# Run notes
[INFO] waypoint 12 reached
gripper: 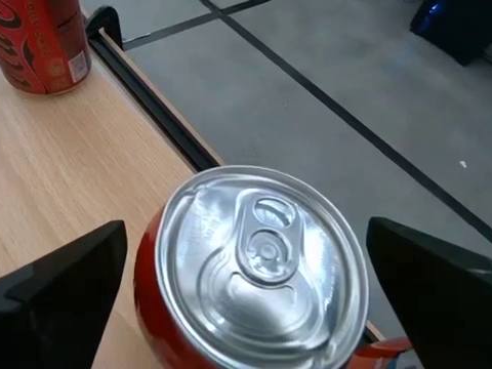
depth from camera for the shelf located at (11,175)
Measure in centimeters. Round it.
Roughly 21 centimeters.
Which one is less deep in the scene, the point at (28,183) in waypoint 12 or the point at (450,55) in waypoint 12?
The point at (28,183) in waypoint 12.
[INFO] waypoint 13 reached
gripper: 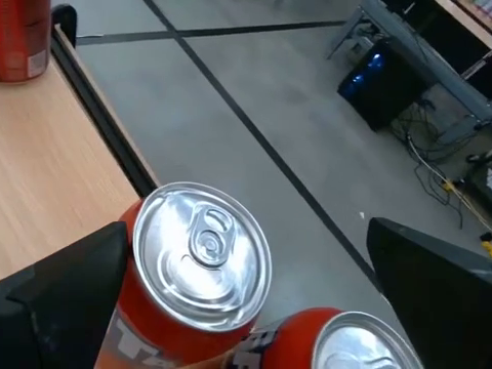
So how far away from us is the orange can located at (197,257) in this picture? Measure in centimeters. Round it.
Roughly 11 centimeters.
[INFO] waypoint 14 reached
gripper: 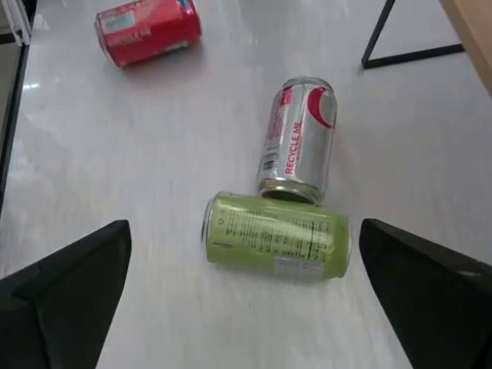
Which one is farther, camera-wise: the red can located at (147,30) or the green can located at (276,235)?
The red can.
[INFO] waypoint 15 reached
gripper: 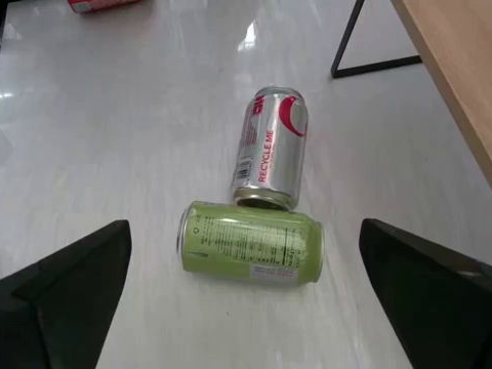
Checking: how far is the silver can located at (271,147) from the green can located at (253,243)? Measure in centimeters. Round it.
Roughly 9 centimeters.
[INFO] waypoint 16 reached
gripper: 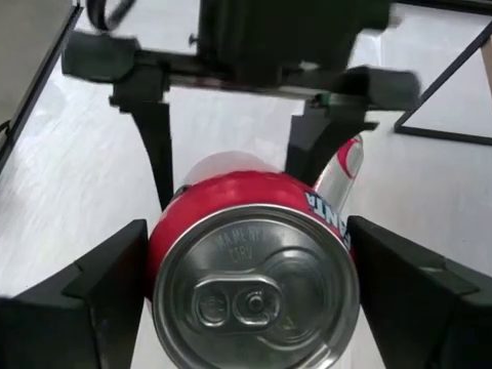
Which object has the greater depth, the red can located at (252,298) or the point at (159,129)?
The point at (159,129).
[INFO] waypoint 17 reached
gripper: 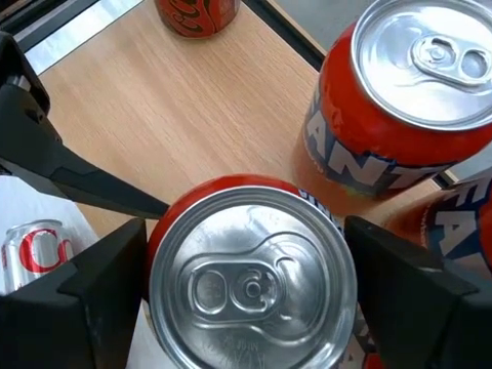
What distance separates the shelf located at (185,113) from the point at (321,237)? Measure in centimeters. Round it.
Roughly 18 centimeters.
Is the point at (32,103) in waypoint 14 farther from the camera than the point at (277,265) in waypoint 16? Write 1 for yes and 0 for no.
1
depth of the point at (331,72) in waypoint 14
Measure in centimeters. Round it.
Roughly 41 centimeters.
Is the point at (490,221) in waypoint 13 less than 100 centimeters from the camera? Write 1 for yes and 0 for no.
0
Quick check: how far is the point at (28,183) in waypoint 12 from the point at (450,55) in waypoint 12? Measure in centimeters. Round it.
Roughly 258 centimeters.
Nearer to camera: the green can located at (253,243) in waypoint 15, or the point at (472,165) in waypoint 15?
The green can located at (253,243) in waypoint 15.
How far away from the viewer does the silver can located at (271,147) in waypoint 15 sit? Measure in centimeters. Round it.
Roughly 31 centimeters.
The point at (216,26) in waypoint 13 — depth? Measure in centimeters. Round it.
Roughly 231 centimeters.
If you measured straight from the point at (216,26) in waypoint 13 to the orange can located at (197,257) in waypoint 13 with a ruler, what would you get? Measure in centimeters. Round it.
Roughly 248 centimeters.
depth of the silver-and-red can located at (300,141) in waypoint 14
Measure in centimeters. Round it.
Roughly 30 centimeters.
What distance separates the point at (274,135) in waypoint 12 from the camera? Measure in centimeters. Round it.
Roughly 156 centimeters.
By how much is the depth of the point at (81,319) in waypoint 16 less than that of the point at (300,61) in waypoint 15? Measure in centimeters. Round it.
37 centimeters.
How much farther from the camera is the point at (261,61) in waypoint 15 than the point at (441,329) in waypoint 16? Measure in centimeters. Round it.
36 centimeters.
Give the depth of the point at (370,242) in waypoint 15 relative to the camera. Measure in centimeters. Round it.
Roughly 10 centimeters.
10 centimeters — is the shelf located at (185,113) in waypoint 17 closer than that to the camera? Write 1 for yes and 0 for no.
0
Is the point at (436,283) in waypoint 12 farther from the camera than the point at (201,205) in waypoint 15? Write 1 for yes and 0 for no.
0
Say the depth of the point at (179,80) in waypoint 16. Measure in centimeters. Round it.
Roughly 17 centimeters.
